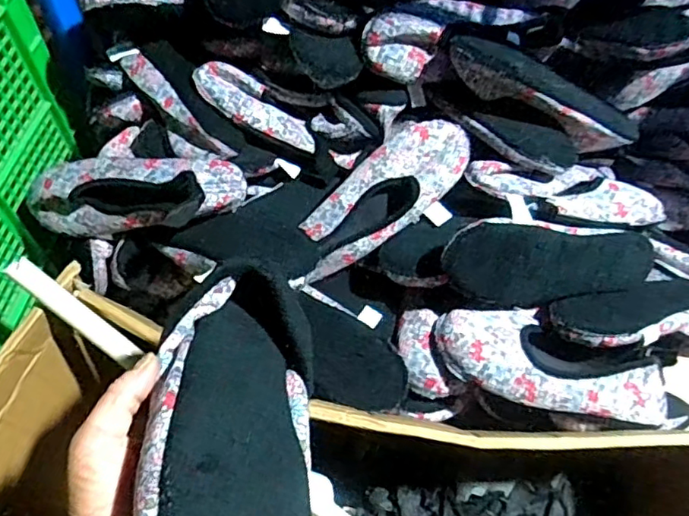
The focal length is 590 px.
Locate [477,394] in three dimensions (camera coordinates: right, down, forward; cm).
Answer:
(16.4, 16.9, 73.1)

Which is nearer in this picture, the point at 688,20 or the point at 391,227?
the point at 391,227

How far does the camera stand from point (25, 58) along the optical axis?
0.73 meters

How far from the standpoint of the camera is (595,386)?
622mm

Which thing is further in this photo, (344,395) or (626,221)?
(626,221)

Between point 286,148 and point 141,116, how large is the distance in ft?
0.60

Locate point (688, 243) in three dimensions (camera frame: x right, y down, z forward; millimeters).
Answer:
(535, -23, 922)

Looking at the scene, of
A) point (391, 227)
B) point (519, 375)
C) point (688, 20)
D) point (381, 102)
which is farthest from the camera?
point (688, 20)

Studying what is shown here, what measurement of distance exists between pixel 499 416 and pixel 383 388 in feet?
0.59

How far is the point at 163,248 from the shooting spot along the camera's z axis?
71.0 cm

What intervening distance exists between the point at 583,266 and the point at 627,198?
140 mm

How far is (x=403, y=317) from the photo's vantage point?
0.69 m

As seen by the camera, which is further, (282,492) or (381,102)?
(381,102)

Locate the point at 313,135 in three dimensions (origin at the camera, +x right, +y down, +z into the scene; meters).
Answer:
(-0.040, -0.158, 0.764)

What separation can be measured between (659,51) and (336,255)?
20.99 inches

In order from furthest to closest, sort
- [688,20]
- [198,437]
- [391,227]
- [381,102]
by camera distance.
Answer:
[688,20] > [381,102] > [391,227] > [198,437]

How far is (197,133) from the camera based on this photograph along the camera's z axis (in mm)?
698

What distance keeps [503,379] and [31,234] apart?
0.65 meters

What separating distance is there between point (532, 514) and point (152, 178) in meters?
0.61

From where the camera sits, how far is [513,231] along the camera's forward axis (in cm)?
61.2

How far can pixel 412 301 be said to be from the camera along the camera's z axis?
2.333 ft

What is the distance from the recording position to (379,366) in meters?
0.63

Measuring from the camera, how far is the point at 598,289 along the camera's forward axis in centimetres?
67.7
